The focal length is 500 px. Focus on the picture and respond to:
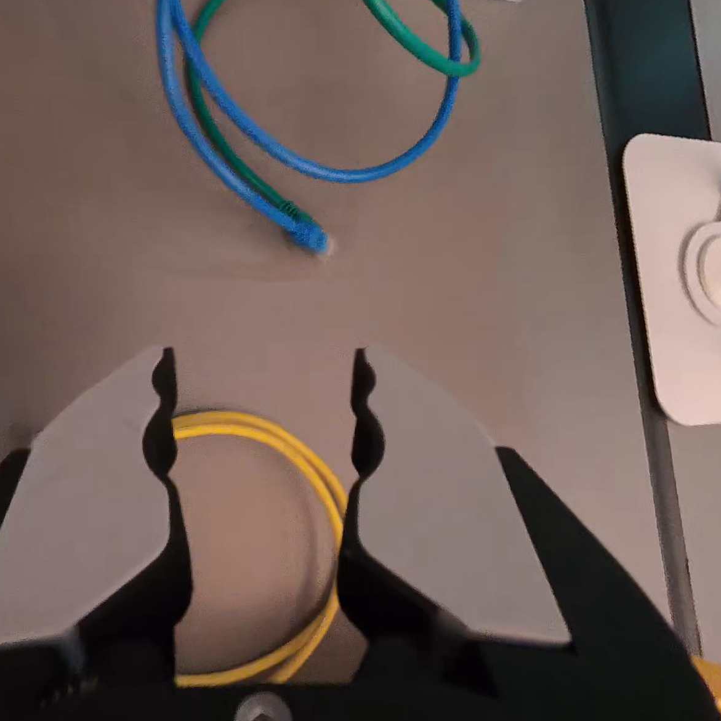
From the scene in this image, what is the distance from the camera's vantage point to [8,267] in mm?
227

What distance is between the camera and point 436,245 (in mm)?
346

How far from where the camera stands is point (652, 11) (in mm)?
473

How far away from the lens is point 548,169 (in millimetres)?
398

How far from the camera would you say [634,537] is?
0.38 m

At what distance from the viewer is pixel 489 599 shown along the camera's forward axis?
7.0 centimetres

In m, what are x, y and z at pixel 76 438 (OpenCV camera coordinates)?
(-0.055, 0.015, 0.086)

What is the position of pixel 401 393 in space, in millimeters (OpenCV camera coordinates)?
(8, 7, 111)

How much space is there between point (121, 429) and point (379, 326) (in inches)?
9.37

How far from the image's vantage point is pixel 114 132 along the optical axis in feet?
0.86

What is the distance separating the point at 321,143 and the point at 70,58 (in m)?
0.15

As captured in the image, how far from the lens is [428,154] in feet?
1.16

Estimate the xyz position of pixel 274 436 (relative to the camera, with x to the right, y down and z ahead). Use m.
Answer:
(-0.050, 0.043, 0.272)

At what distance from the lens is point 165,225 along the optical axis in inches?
10.51
